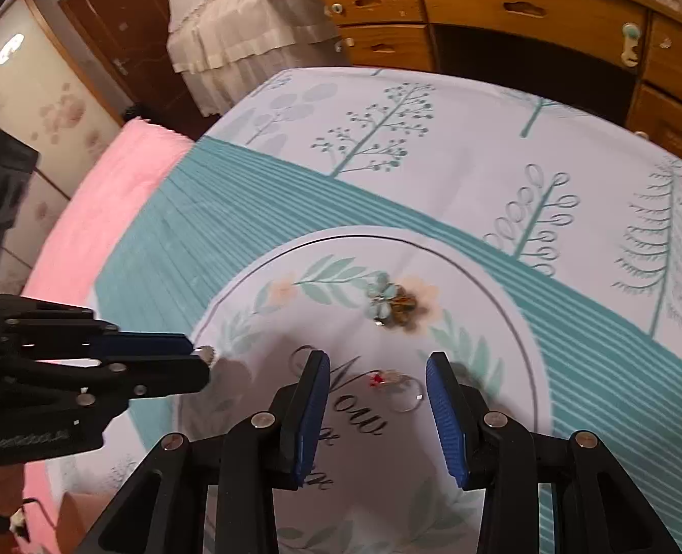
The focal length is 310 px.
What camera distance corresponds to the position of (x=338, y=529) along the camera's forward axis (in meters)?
0.106

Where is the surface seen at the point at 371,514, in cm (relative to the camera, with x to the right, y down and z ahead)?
(1.0, 10.2, 10.5)

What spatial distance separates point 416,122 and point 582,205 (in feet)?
0.431

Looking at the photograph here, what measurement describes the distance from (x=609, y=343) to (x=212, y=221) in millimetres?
274

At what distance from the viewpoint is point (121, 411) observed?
9.5 centimetres

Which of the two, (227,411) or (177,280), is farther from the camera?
(177,280)

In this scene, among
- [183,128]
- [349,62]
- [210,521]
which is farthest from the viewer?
[183,128]

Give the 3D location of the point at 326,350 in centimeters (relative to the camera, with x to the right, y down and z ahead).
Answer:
(-0.7, 3.6, 14.9)

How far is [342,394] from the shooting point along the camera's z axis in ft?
0.447

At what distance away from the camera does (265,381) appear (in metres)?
0.154

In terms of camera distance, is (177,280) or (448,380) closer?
(448,380)

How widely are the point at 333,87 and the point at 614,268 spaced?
29.2 cm

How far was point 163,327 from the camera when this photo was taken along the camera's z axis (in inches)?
8.12

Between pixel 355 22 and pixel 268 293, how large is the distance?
908mm

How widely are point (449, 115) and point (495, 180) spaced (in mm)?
75

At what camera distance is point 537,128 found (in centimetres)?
16.5

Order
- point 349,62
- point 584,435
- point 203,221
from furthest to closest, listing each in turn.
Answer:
1. point 349,62
2. point 203,221
3. point 584,435

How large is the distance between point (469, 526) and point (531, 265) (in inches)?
4.81

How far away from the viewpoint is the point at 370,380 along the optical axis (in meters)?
0.134

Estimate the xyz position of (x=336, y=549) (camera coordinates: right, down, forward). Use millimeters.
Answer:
(-6, 122, 101)

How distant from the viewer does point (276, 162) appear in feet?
0.792

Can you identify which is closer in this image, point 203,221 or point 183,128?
point 203,221

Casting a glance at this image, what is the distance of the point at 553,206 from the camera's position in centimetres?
13.7
